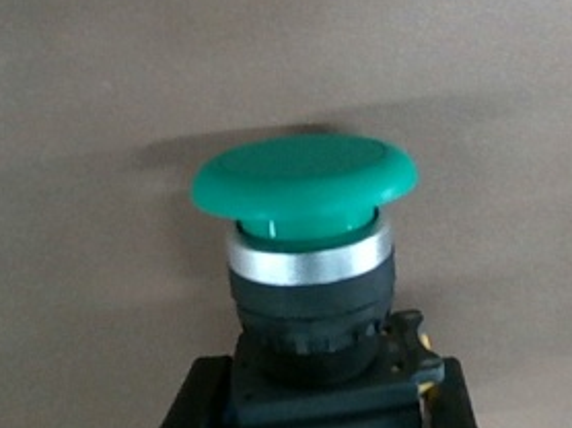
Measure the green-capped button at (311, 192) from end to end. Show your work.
True span: about 3.7 cm
Edges: (192, 192), (406, 192)
Span in the image = 406 - 192 = 214 px
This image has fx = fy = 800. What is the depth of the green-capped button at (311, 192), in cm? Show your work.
Distance from the camera = focal length * true span / span in the image = 800 * 3.7 / 214 = 13.8 cm
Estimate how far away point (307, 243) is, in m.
0.133
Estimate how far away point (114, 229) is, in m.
0.163
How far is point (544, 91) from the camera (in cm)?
16.8
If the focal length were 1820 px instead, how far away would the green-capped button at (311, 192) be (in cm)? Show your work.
Distance from the camera = focal length * true span / span in the image = 1820 * 3.7 / 214 = 31.5 cm
